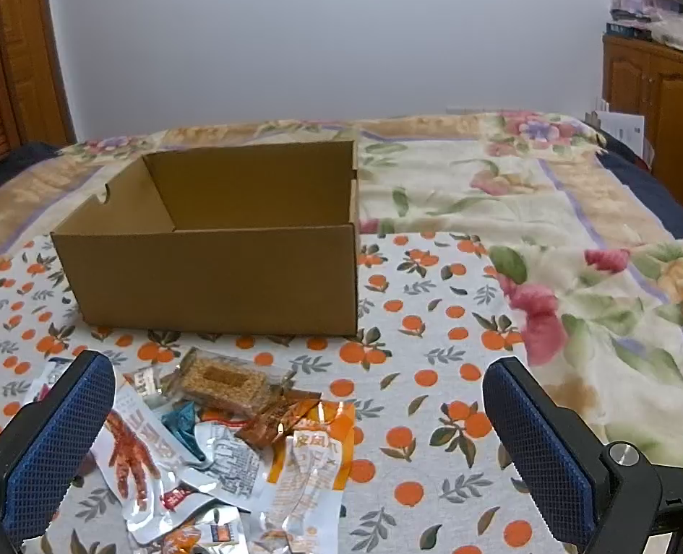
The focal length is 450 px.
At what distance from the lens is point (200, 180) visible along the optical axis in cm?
59.2

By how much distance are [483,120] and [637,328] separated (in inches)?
29.57

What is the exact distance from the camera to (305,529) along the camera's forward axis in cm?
26.1

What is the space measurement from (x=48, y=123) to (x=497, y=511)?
86.22 inches

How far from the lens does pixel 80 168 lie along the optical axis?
3.033 feet

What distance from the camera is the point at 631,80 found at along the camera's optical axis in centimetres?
140.8

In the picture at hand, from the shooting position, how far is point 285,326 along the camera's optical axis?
431mm

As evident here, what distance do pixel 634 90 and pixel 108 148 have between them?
6.273 feet

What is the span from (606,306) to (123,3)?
2097 mm

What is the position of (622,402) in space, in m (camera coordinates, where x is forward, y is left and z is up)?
(0.349, -0.267, -0.125)

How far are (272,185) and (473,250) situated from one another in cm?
28.1

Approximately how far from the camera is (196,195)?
605 millimetres

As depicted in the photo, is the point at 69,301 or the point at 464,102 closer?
the point at 69,301

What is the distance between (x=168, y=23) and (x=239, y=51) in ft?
1.178

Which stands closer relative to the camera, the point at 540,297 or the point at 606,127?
the point at 540,297

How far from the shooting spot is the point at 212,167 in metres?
0.582

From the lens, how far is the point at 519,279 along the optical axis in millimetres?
535

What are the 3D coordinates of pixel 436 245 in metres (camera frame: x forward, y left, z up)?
(0.569, -0.124, 0.040)

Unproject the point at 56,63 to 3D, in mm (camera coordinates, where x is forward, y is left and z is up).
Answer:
(1613, 1344, 993)

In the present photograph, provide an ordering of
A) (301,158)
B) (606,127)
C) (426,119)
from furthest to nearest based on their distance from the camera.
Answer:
(606,127), (426,119), (301,158)

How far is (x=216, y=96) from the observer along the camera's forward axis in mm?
1811

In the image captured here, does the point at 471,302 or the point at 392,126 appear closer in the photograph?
the point at 471,302

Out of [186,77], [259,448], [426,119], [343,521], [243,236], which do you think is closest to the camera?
[343,521]
